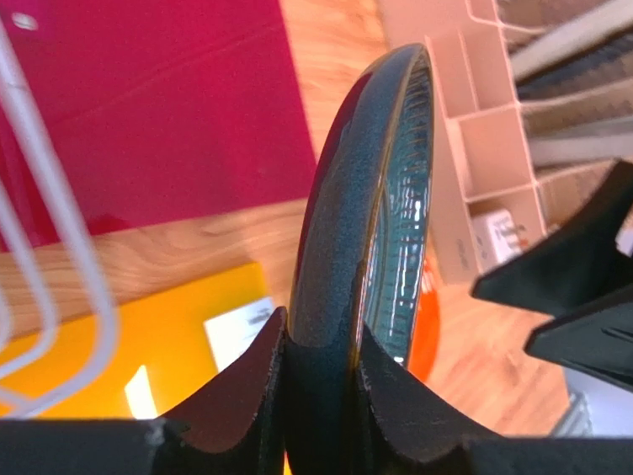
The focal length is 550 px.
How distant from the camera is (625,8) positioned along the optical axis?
56.2cm

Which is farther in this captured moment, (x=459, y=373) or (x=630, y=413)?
(x=630, y=413)

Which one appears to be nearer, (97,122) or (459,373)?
(97,122)

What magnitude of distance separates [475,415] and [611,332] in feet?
1.162

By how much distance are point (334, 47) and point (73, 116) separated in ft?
0.846

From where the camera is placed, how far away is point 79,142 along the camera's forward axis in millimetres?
297

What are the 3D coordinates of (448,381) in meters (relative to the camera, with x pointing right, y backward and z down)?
(0.132, -0.543, 0.145)

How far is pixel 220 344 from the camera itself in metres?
0.326

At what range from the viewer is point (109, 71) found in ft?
1.033

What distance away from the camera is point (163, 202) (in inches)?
13.04

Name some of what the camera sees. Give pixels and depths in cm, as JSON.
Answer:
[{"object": "plate", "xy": [369, 221], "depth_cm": 11.1}]

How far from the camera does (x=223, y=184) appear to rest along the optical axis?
0.368m

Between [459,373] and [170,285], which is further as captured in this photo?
[459,373]

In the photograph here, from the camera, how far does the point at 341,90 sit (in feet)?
1.575

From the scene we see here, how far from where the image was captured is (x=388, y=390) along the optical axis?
89mm

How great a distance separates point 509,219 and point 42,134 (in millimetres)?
436

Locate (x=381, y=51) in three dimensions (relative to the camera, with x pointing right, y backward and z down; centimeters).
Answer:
(6.4, -53.8, -18.1)

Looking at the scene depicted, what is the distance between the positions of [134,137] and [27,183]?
6.9 cm
